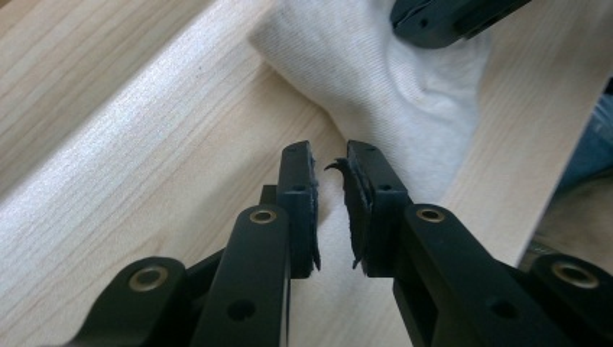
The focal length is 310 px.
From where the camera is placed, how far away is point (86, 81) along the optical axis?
0.346 ft

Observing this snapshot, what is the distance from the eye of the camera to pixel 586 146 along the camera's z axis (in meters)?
0.248

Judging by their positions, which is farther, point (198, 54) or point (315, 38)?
point (198, 54)

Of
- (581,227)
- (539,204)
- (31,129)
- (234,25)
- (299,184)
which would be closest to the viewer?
(299,184)

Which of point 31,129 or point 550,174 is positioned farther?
point 550,174

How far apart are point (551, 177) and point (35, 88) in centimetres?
21.3

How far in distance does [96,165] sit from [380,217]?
9.3cm

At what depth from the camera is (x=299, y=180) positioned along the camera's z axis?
0.079 metres

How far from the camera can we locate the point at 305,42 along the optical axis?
86mm

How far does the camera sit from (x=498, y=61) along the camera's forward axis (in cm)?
15.0

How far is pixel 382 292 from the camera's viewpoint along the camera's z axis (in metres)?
0.121

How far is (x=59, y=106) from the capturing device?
4.04 inches

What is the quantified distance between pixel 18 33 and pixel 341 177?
0.120 meters

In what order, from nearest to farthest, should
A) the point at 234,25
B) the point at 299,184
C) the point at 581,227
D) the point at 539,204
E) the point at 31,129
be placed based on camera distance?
the point at 299,184, the point at 31,129, the point at 234,25, the point at 539,204, the point at 581,227

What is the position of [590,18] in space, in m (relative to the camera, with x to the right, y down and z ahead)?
(0.155, -0.085, 0.170)

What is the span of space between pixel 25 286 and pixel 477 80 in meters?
0.178

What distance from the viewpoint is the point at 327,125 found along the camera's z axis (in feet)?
0.408

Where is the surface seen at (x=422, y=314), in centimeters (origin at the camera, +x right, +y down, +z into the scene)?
(2.4, 3.0, 6.6)

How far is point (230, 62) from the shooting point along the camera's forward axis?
0.118 meters

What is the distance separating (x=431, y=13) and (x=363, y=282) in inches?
3.88

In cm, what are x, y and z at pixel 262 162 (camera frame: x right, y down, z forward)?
(-1.6, -0.4, 11.6)

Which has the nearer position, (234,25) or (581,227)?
(234,25)

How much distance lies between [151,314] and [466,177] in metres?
0.131
